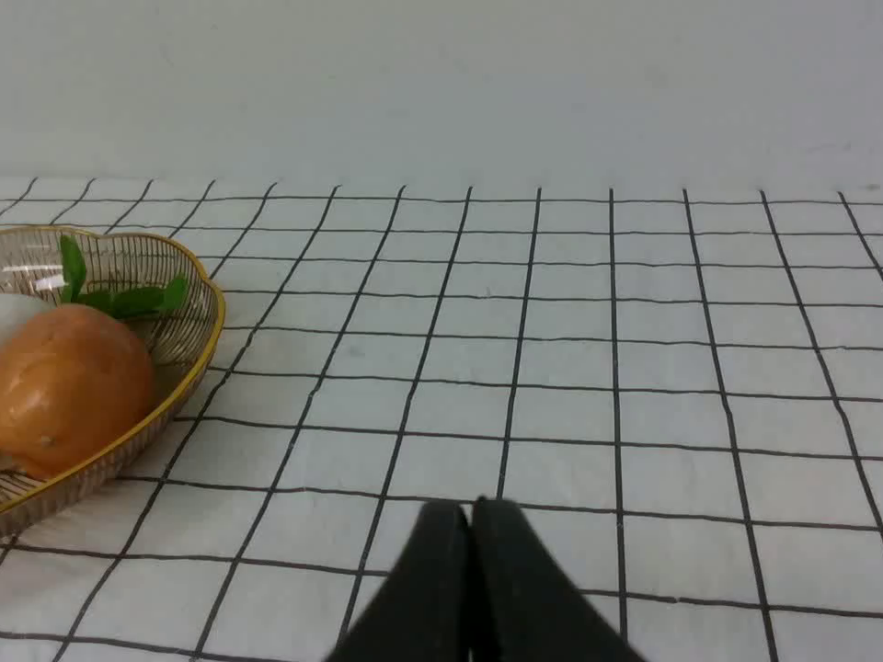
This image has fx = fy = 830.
Question: teleop here, will the pumpkin at (70, 380) fit between the pads at 30 mm open? True or false?
Answer: False

